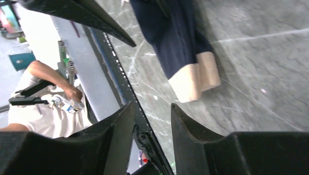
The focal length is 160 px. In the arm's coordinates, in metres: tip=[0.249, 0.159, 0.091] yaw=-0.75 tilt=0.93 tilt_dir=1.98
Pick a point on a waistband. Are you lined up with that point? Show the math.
Waistband: pixel (195, 80)
Spot straight below the gripper: (180, 92)
Error right in the picture ≈ 0.013 m
Error up in the picture ≈ 0.018 m
Picture right, in the arm's axes = (cos(yaw), sin(yaw)) = (cos(-0.75), sin(-0.75)) = (0.732, -0.682)
Picture up, in the arm's axes = (-sin(yaw), cos(yaw)) = (0.682, 0.732)
Move = error right · picture right + error up · picture up = 0.013 · (0.732, -0.682) + 0.018 · (0.682, 0.732) = (0.022, 0.004) m
Goal = tip + move = (0.249, 0.159) + (0.022, 0.004) = (0.271, 0.163) m
Length of the move = √(0.022² + 0.004²) = 0.022 m
Lined up (within 0.02 m)? 0.022 ≥ 0.02, so no
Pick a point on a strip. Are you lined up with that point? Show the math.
Strip: pixel (174, 40)
Spot straight below the gripper: (180, 92)
Error right in the picture ≈ -0.027 m
Error up in the picture ≈ 0.048 m
Picture right, in the arm's axes = (cos(yaw), sin(yaw)) = (cos(-0.75), sin(-0.75)) = (0.732, -0.682)
Picture up, in the arm's axes = (-sin(yaw), cos(yaw)) = (0.682, 0.732)
Move = error right · picture right + error up · picture up = -0.027 · (0.732, -0.682) + 0.048 · (0.682, 0.732) = (0.013, 0.054) m
Goal = tip + move = (0.249, 0.159) + (0.013, 0.054) = (0.262, 0.213) m
Length of the move = √(0.013² + 0.054²) = 0.056 m
Lined up (within 0.02 m)? 0.056 ≥ 0.02, so no
